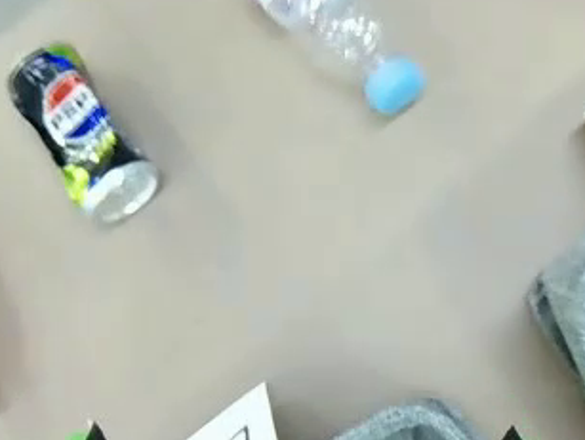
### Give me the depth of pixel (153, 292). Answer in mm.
It's about 404 millimetres away.

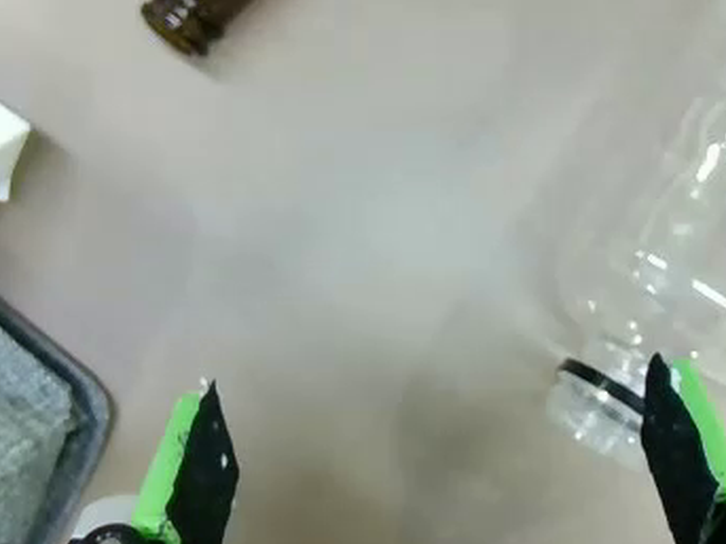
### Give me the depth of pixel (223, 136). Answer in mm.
It's about 250 millimetres away.

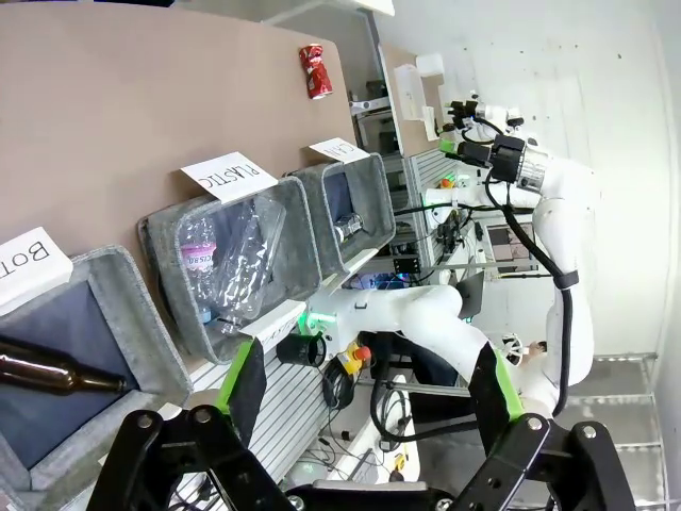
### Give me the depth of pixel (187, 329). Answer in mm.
It's about 503 millimetres away.

